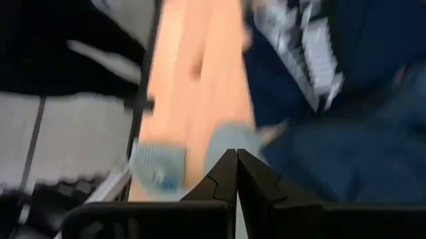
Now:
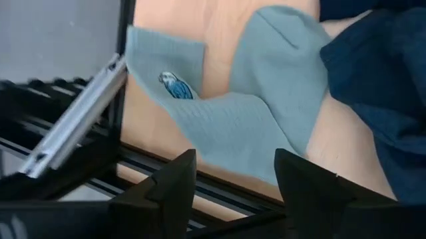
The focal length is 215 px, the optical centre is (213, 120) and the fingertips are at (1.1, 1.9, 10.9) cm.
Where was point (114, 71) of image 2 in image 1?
[123, 172]
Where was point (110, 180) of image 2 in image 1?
out of view
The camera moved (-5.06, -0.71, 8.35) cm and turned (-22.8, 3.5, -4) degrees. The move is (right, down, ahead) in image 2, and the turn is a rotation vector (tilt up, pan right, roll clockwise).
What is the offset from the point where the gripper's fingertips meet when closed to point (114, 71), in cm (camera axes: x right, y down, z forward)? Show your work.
In image 1: (123, 172)
Lens distortion: small
With the camera's turn undone = (123, 172) rotated by (22.8, -3.5, 4) degrees = (108, 78)
Disparity in y = 78 - 71 = 7 px, too small to triangulate
Depth by eye ~ 26.2 cm
Right of the camera ~ -12.3 cm
Down from the camera ~ -6.1 cm
Offset = (right, down, depth) - fingertips = (-12.3, -6.1, 26.2) - (1.1, 1.9, 10.9) = (-13.4, -8.0, 15.3) cm
Between the fingers? no
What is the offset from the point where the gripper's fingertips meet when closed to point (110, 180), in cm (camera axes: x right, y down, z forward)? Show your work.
In image 1: out of view, so can't triangulate
Depth by eye ~ 29.8 cm
Right of the camera ~ -14.4 cm
Down from the camera ~ 8.5 cm
Offset = (right, down, depth) - fingertips = (-14.4, 8.5, 29.8) - (1.1, 1.9, 10.9) = (-15.5, 6.6, 18.9) cm
Between the fingers? no
